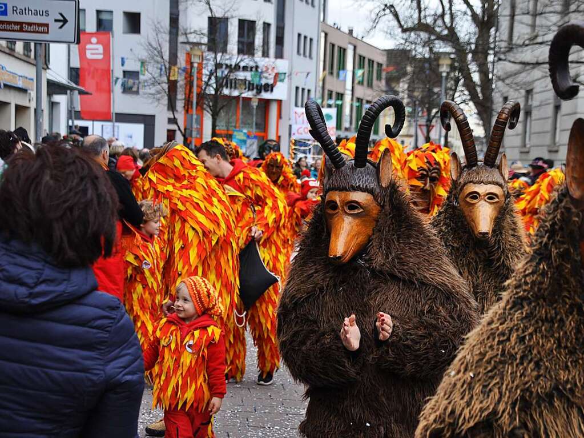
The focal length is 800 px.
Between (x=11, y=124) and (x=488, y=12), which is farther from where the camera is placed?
(x=488, y=12)

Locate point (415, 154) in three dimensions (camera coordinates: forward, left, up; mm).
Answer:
(7434, -1146, 600)

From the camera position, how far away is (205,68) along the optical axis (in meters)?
30.8

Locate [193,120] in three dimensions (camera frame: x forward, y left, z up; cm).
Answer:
(2539, 314, 312)

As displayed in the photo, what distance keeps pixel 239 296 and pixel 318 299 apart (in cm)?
292

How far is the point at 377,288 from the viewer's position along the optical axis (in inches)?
143

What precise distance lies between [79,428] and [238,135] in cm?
3256

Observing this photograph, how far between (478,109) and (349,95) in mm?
39163

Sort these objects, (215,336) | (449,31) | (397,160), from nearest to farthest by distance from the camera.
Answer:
(215,336)
(397,160)
(449,31)

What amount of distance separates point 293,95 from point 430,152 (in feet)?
141

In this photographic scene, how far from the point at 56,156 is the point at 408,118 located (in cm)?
3817

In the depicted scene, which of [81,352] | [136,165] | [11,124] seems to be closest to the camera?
[81,352]

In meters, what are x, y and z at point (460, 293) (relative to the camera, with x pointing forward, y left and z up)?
(3.66, -0.77, -0.34)

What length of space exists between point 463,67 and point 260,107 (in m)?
26.4

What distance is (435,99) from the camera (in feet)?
86.1

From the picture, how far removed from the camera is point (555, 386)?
2.03 metres

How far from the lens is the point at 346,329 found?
3.44 meters

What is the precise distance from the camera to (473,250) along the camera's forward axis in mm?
4852

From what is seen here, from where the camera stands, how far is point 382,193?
3752 mm

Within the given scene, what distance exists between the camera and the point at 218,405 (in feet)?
14.7

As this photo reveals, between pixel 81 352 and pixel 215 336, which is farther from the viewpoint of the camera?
pixel 215 336

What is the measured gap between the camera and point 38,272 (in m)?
2.16

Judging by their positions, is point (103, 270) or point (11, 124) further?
point (11, 124)
